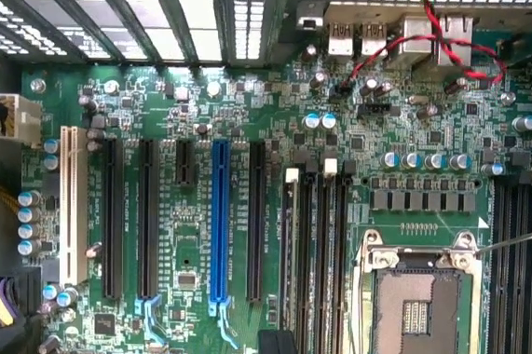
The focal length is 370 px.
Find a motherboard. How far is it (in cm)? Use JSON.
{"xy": [207, 207], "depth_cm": 21.4}
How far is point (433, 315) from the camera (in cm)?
21.5
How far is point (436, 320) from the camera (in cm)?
21.5
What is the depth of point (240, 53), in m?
0.192
